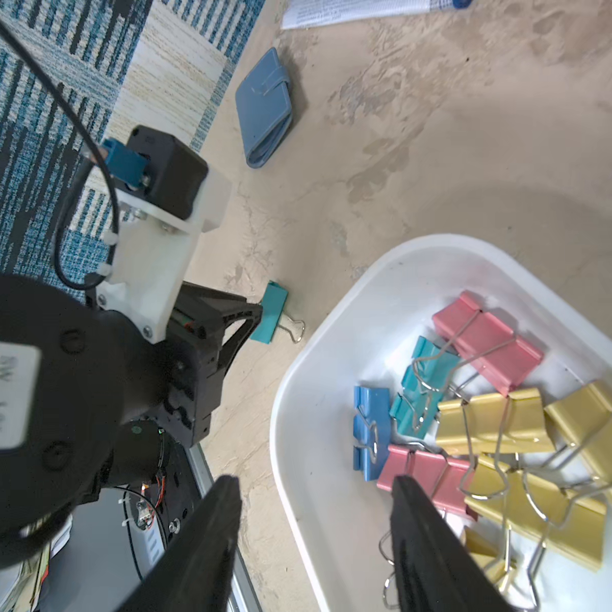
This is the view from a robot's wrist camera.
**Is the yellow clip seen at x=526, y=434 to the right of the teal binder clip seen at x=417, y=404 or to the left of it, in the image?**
right

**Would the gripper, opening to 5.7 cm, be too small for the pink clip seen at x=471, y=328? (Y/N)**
N

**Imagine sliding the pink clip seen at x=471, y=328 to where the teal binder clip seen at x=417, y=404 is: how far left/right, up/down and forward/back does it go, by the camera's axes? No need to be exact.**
left: 3 cm / down: 4 cm / forward: 1 cm

